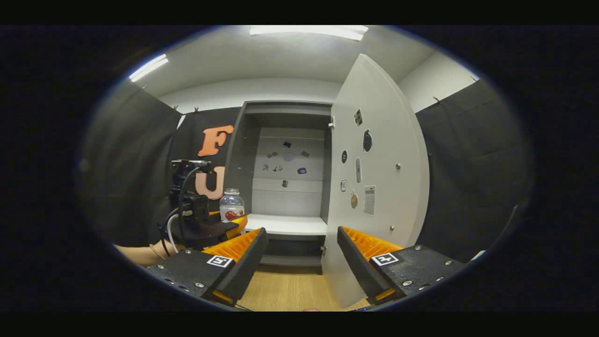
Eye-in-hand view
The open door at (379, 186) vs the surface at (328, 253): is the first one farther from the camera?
no
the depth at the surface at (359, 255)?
8.4 centimeters
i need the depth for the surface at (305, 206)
82.8 centimeters
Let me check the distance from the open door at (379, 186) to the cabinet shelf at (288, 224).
52.3 centimeters
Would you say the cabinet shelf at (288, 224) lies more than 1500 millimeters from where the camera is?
no
